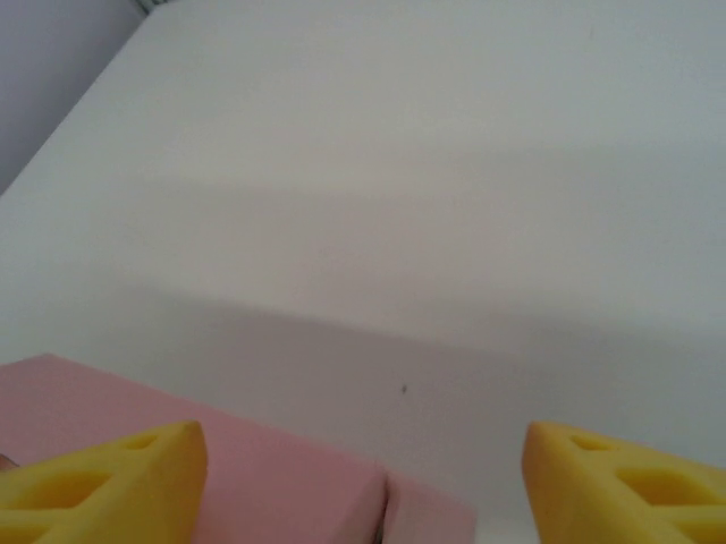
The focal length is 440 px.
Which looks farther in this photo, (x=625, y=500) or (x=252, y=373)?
(x=252, y=373)

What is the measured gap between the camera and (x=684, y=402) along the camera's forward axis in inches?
6.54

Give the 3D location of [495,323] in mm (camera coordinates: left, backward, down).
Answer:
(-62, -211, 25)

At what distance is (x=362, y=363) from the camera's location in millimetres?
227

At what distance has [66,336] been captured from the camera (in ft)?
1.099

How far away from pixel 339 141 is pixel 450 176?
0.323 feet

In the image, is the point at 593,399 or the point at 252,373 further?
the point at 252,373

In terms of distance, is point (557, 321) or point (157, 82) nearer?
point (557, 321)

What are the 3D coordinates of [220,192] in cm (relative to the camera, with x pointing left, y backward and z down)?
(11.4, -34.9, -6.3)

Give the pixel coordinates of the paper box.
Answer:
[283,493]

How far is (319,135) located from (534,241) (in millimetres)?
187

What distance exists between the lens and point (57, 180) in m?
0.476

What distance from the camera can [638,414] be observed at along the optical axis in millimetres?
170

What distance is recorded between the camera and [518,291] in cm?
21.4

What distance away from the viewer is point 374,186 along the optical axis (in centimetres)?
28.7

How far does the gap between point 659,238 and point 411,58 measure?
0.227 meters

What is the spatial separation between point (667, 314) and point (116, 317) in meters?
0.339

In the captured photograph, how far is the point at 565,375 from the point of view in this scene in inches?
7.36
